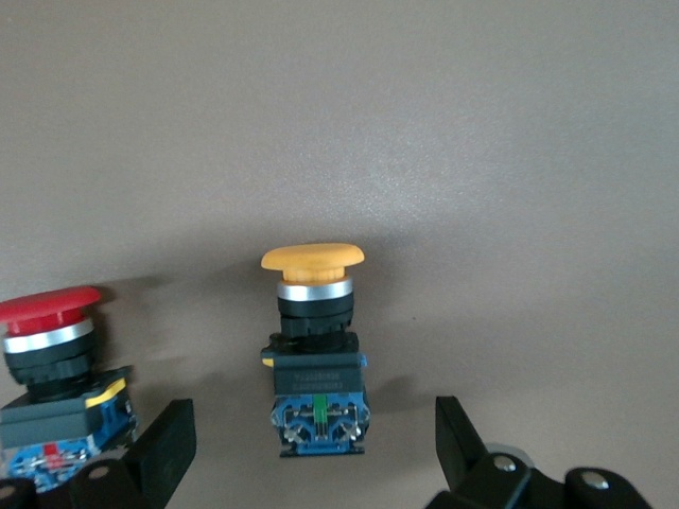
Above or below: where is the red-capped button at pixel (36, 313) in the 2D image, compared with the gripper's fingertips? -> above
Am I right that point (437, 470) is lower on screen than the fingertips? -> yes
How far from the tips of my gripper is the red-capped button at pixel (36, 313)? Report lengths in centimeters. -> 11.1
